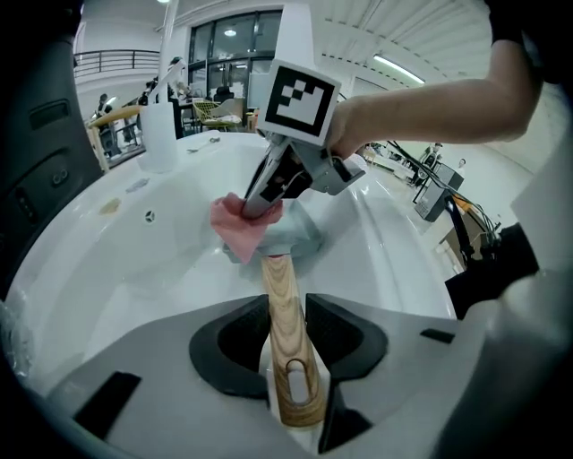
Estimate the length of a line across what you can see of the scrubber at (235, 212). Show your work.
True size ≈ 8.6 cm
Endpoints: (216, 199), (264, 233)
Apparent size = √((264 - 216)² + (233 - 199)²) = 59 px
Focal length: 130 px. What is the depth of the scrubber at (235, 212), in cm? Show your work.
Distance = focal length · true size / apparent size = 130 · 8.6 / 59 = 18.9 cm
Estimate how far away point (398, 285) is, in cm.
9.2
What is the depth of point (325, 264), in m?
0.21
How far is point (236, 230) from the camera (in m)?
0.18
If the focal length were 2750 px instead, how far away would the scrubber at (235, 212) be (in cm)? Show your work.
Distance = focal length · true size / apparent size = 2750 · 8.6 / 59 = 400.8 cm
